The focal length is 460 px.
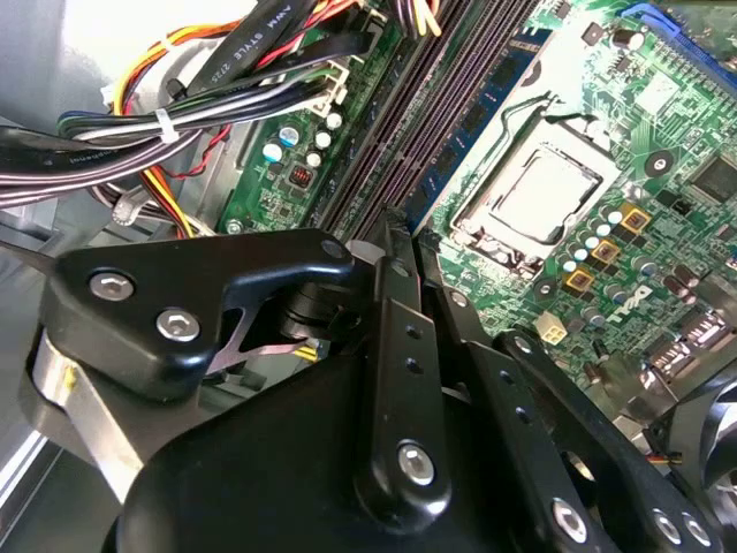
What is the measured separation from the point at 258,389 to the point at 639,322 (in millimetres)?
220

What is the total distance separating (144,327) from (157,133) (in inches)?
2.80

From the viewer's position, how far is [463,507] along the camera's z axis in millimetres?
68

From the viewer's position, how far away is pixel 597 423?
99 mm

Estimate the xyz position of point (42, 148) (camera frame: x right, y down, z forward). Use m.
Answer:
(-0.083, -0.032, 0.115)

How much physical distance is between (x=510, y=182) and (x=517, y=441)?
5.56 inches

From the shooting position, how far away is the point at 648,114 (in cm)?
18.4

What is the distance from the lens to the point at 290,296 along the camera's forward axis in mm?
108

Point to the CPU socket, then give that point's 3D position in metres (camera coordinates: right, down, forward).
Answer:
(536,190), at (0.073, -0.036, 0.196)

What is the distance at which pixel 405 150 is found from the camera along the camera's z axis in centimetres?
18.6

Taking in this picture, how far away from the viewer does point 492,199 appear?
199mm

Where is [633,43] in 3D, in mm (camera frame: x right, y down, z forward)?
(95, -82, 160)

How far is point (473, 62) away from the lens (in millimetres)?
170

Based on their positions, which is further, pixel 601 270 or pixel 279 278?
pixel 601 270

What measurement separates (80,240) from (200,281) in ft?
0.38

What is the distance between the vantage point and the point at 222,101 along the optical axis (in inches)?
4.80

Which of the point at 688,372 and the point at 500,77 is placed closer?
the point at 500,77
